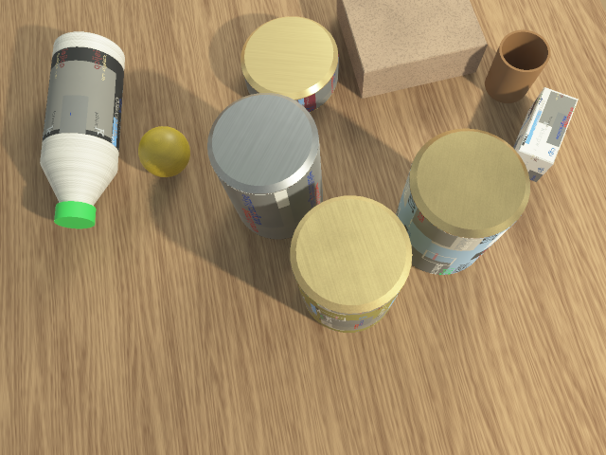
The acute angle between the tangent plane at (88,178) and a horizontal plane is 54 degrees.
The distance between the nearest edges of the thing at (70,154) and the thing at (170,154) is 1.8 cm.
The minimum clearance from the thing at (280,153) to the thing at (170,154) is 4.5 cm.
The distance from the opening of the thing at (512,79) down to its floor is 4.6 cm.
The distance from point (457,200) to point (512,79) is 16.7 cm.
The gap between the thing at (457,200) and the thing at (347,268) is 1.4 cm.
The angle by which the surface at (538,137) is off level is 0 degrees.
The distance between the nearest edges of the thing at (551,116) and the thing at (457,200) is 4.3 cm.
